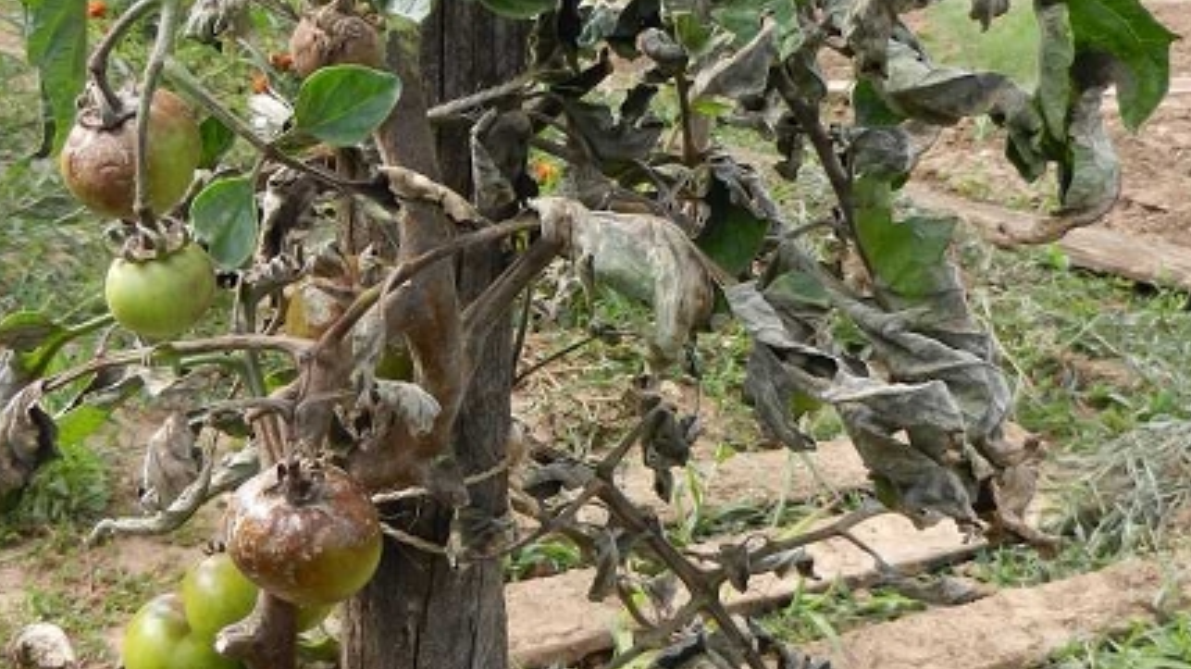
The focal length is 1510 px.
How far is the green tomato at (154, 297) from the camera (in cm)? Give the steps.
Edges: (104, 290), (217, 290)
Actual span: about 6.5 cm
Span in the image = 217 - 104 = 113 px
Distance from the camera = focal length * actual span / span in the image = 1510 * 6.5 / 113 = 86.9 cm
